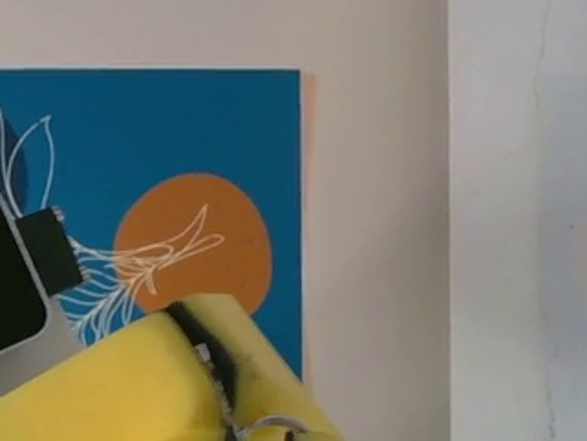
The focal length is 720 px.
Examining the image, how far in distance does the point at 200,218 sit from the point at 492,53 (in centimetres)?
32.4

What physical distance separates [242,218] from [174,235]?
7.0cm

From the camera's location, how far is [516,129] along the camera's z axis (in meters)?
0.52

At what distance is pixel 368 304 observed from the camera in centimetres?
74.0

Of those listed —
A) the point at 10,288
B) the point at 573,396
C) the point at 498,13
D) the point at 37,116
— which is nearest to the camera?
the point at 10,288

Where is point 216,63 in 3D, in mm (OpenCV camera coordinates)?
(-79, -161, 730)

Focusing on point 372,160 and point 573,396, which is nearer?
point 573,396

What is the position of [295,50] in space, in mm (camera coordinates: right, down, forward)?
(1, -175, 738)

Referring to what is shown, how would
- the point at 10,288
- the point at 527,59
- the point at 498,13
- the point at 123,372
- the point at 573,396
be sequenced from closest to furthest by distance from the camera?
the point at 123,372 → the point at 10,288 → the point at 573,396 → the point at 527,59 → the point at 498,13

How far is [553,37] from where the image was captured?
463 millimetres

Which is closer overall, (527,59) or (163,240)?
(527,59)

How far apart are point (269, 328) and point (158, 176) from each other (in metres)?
0.19

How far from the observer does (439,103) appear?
747 mm

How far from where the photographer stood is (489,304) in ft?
1.90

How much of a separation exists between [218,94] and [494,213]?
31.1 cm

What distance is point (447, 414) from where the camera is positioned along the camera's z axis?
743 mm

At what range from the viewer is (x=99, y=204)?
717 millimetres

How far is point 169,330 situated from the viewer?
0.10m

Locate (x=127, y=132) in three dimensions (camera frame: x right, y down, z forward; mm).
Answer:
(-169, -89, 721)

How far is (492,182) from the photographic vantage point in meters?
0.57

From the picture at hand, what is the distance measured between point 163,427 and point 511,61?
0.49 meters

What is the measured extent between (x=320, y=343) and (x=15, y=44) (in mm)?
433
